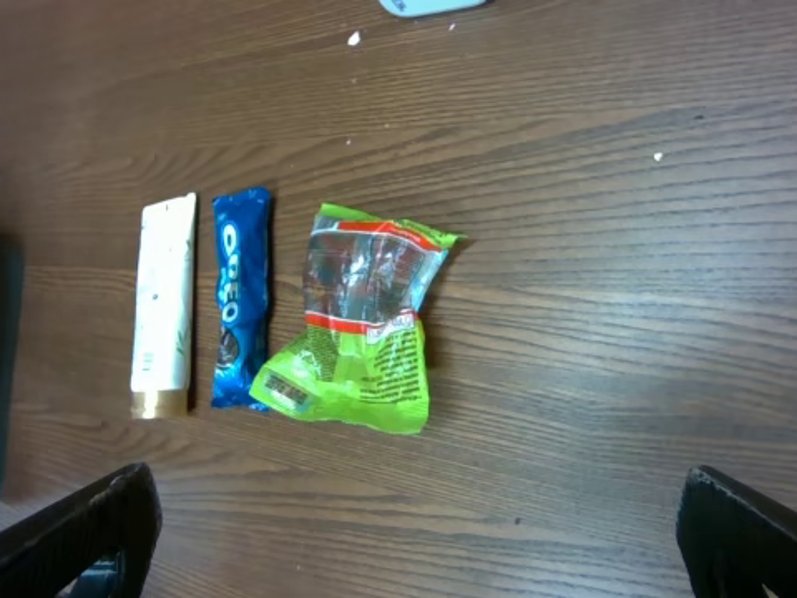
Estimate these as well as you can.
Taking leftward in the camera view as positive, is the sideways position of the blue Oreo pack minus that of the gripper negative or positive? Answer in JSON.
Answer: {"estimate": "positive"}
Bucketing x into two bins where bin 0 is the left half, which does the blue Oreo pack fall in, column 1 or column 0? Answer in JSON.
Answer: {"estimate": "column 0"}
